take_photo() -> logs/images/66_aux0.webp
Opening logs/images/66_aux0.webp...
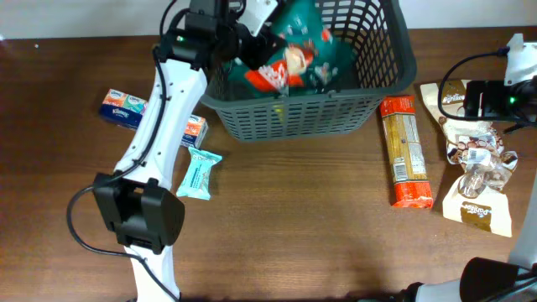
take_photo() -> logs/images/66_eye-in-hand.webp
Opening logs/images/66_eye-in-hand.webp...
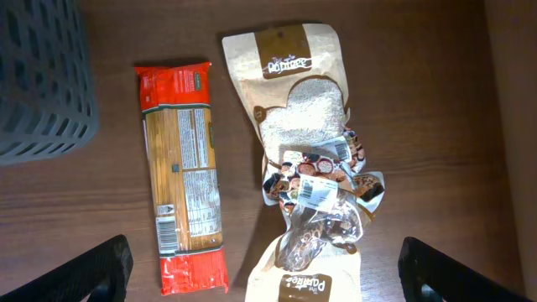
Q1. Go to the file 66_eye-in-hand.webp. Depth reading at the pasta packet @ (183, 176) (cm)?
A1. Looks like 33.4 cm.

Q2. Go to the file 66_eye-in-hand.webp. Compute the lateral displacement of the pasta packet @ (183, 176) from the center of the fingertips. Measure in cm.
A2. It comes to 10.3 cm left.

